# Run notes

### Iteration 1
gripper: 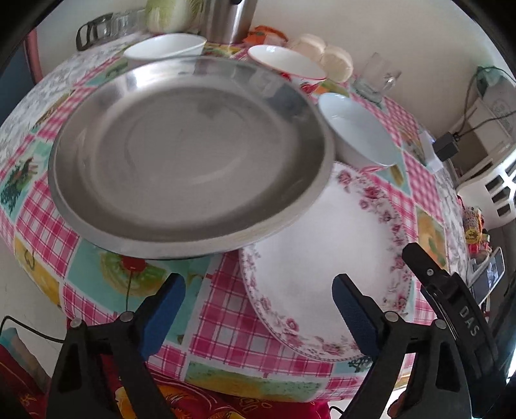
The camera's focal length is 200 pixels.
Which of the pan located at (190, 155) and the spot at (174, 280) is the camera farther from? pan located at (190, 155)
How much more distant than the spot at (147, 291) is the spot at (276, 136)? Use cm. 4.6

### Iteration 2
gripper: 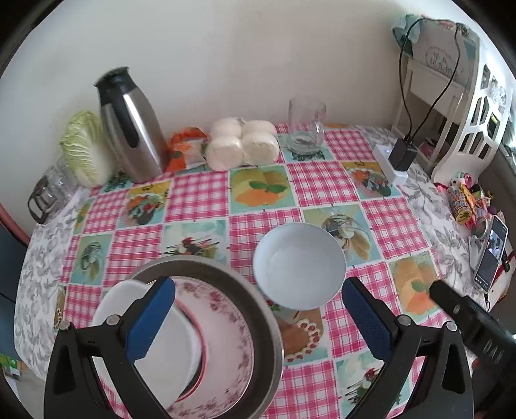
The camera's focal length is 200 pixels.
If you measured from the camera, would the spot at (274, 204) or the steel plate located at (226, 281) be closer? steel plate located at (226, 281)

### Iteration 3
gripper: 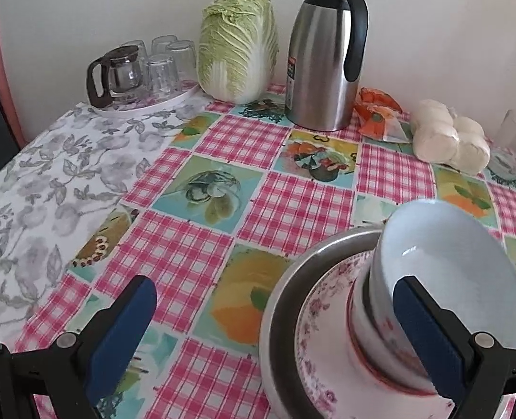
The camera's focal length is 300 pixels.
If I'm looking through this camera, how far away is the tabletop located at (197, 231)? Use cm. 33.5
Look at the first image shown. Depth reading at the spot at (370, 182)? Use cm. 18.3
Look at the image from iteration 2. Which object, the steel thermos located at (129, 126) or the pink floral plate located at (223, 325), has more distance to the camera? steel thermos
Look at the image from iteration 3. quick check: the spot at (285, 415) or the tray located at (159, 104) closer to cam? spot at (285, 415)
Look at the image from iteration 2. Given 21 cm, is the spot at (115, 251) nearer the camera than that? Nope
